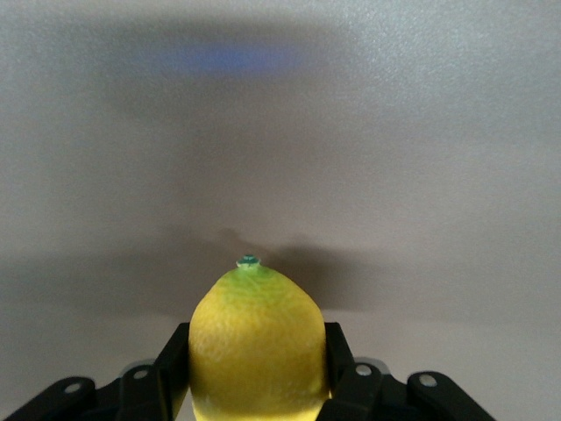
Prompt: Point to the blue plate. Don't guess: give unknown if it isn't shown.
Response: unknown

Prompt: distance from camera to the spot at pixel (291, 363)? Answer in a sentence.
Response: The picture puts the spot at pixel (291, 363) at a depth of 12.4 cm.

Prompt: Is the lemon more distant from the camera than 7 cm? (yes/no)
Don't guess: give unknown if it isn't shown.
Response: Yes.

